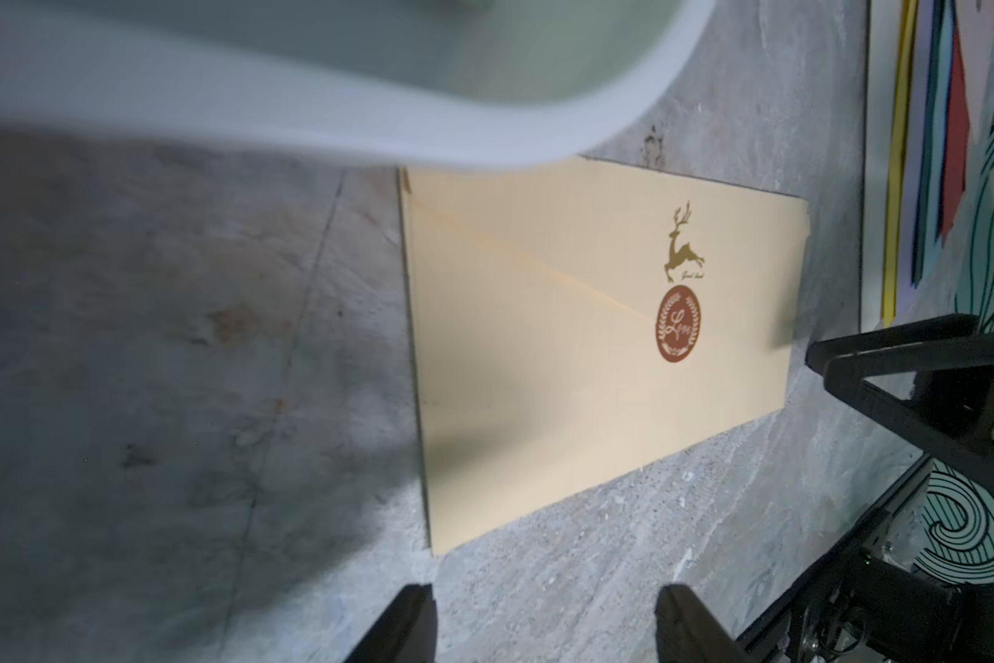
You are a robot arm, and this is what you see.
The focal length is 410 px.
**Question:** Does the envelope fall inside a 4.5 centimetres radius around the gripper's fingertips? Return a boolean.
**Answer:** false

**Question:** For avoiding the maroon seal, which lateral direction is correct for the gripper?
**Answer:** left

